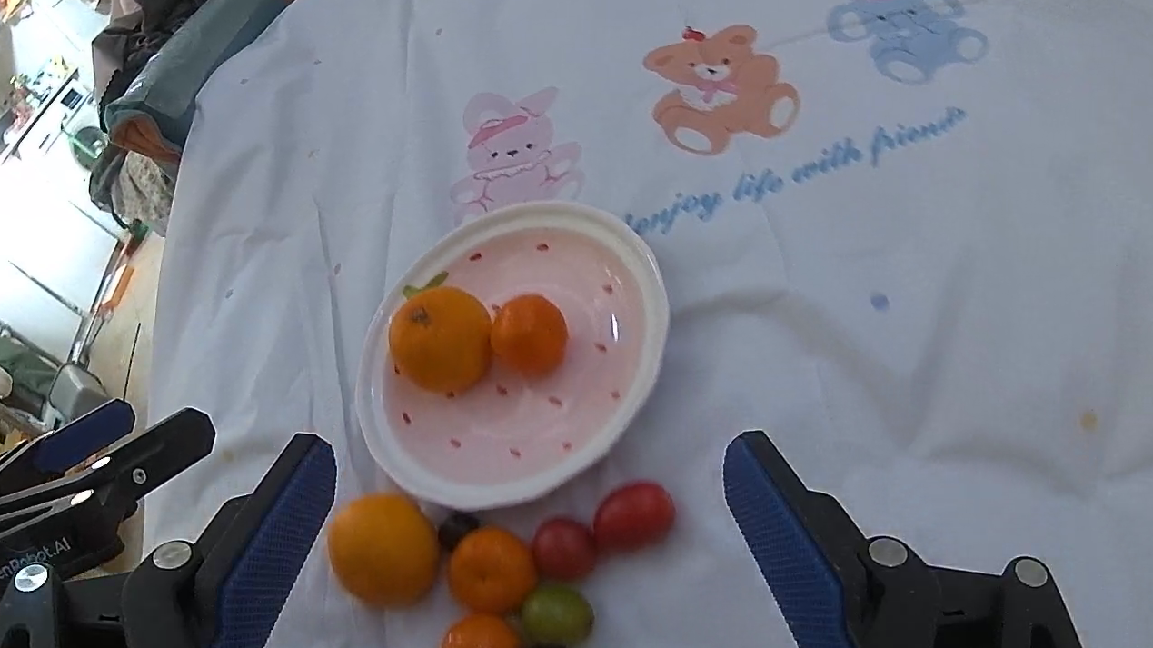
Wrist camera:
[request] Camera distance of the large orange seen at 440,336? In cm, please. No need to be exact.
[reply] about 31 cm
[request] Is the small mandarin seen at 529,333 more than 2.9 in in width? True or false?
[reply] false
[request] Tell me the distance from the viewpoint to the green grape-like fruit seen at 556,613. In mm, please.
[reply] about 220 mm
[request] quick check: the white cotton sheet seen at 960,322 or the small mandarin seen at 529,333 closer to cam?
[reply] the white cotton sheet
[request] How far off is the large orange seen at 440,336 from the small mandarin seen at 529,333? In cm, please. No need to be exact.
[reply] about 5 cm
